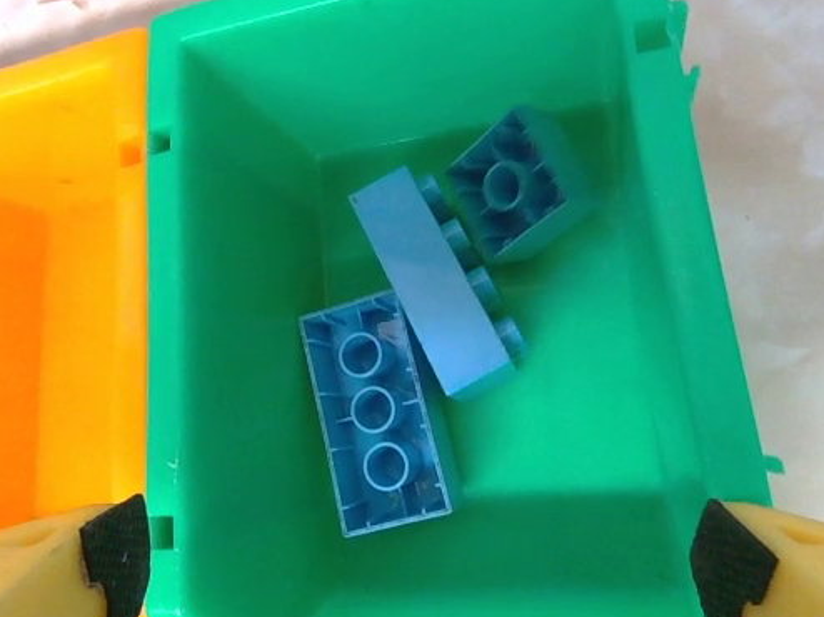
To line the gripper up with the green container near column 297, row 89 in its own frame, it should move 3.3 cm left and 4.2 cm up.
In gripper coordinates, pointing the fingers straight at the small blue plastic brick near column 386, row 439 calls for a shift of 0.8 cm left and 4.7 cm down.
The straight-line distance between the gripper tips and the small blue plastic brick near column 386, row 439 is 9.4 cm.
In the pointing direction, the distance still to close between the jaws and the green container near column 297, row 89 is 12.4 cm.
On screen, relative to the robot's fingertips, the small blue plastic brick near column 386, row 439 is higher.
